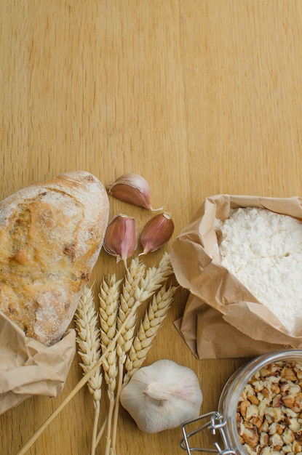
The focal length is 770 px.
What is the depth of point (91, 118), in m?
0.598
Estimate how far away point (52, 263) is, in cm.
52.3
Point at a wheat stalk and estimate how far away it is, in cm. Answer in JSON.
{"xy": [148, 330], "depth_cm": 56.4}
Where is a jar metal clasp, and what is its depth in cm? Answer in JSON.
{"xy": [213, 427], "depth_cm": 51.7}
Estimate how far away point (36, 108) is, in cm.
59.8
